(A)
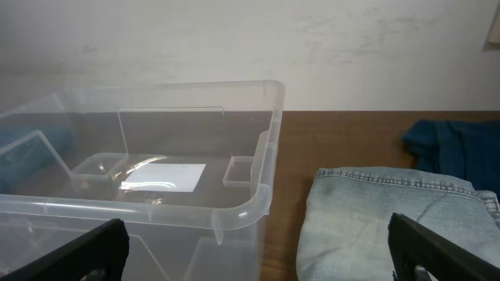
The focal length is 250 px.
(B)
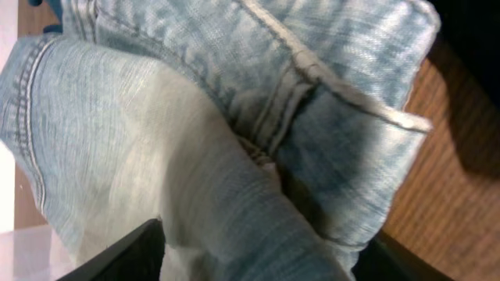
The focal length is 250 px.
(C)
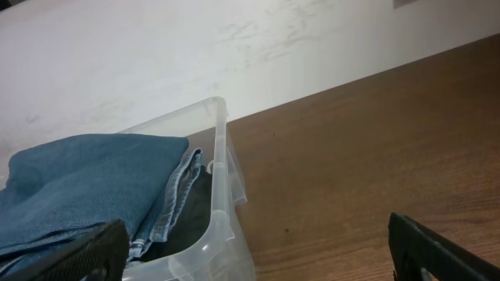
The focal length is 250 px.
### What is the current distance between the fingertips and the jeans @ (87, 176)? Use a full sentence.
The distance separating the jeans @ (87, 176) from the fingertips is 26.7 centimeters.

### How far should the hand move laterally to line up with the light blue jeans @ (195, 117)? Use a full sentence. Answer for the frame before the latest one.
The off-center distance of the light blue jeans @ (195, 117) from the gripper centerline is 1.9 centimeters left.

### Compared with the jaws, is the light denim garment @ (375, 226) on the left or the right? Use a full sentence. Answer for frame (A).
Relative to the gripper, the light denim garment @ (375, 226) is on the right.

